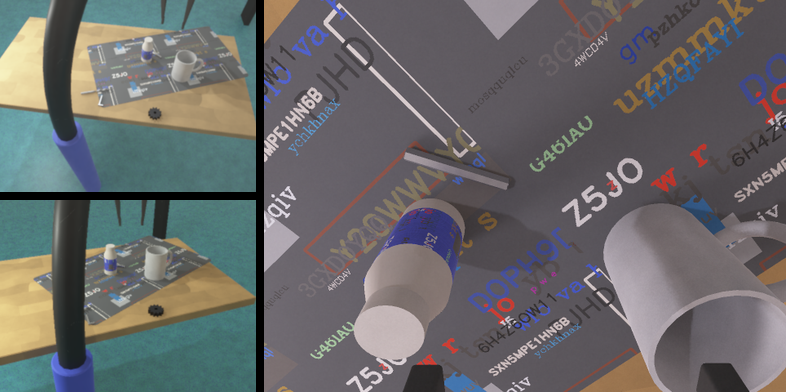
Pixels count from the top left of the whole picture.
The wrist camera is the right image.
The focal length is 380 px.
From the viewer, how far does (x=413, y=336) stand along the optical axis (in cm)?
16.5

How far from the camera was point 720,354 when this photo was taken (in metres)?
0.214

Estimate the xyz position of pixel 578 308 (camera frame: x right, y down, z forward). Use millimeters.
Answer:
(40, 85, 285)

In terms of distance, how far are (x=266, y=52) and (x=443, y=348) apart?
230 mm

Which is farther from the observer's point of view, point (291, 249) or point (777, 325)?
point (291, 249)

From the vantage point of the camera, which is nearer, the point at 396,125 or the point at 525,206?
the point at 396,125

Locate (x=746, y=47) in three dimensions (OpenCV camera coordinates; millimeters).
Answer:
(128, -85, 217)

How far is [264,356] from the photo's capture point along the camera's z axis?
293 mm

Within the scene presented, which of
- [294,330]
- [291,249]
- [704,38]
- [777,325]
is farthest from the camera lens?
[294,330]

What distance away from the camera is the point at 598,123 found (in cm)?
23.2

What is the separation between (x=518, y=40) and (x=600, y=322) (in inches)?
8.23

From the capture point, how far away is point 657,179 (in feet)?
0.811

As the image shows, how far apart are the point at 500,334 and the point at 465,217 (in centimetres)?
10.3

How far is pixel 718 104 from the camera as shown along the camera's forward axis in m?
0.229

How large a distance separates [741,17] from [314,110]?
25.0 centimetres

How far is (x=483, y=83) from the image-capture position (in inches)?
8.67

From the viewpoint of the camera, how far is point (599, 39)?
0.699 ft

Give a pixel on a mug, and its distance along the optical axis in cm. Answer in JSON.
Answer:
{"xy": [685, 275], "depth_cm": 18.3}

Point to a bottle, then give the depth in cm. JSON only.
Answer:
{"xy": [410, 279], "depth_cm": 17.5}
